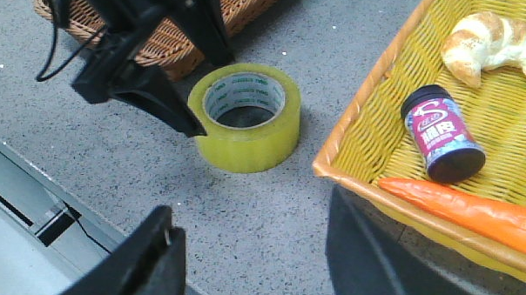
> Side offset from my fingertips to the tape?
0.6 cm right
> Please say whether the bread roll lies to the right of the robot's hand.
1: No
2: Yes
2
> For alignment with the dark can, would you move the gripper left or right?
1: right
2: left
1
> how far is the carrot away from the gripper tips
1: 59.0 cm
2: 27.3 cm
2
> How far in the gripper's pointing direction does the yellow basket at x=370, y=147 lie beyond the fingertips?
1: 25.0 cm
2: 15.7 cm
1
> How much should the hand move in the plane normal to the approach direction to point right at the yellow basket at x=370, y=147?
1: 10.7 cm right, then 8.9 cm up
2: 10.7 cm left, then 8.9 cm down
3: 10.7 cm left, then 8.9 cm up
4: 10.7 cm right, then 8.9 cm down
4
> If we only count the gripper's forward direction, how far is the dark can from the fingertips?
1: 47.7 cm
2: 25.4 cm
2
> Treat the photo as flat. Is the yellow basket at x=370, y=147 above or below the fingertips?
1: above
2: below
1
